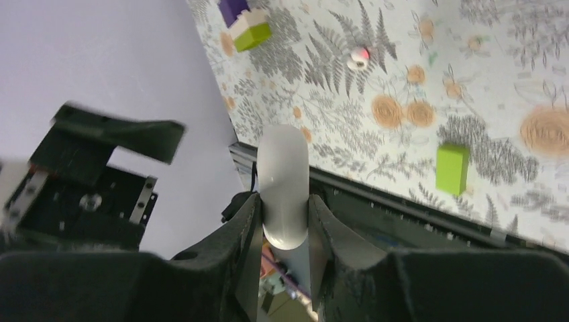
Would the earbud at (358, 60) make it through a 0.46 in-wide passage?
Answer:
no
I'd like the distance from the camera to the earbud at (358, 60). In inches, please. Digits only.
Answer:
12.2
